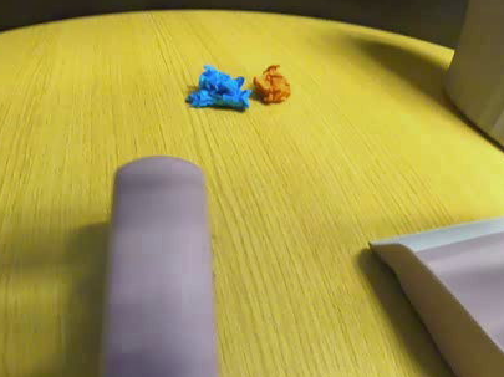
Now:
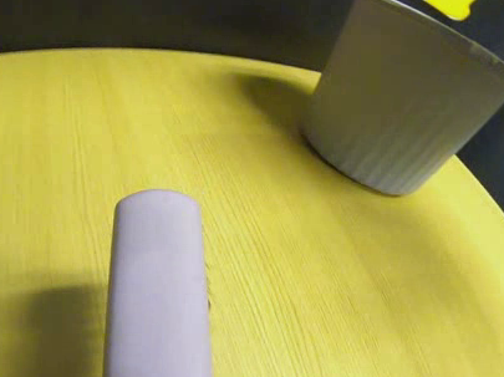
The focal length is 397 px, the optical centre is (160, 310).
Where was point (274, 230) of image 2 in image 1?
[435, 214]
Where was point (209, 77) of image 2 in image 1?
[328, 41]
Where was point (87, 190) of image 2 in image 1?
[202, 155]
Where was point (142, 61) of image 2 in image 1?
[242, 24]
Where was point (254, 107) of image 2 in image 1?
[377, 74]
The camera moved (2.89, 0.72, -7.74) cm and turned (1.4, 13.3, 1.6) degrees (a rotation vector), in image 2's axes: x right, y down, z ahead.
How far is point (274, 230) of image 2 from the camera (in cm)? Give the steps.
Same point in image 1: (435, 214)
Lens distortion: too large to triangulate
Depth by eye ≈ 32.6 cm
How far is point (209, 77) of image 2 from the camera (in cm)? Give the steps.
Same point in image 1: (328, 41)
Lens distortion: too large to triangulate
Depth by eye ≈ 47.0 cm
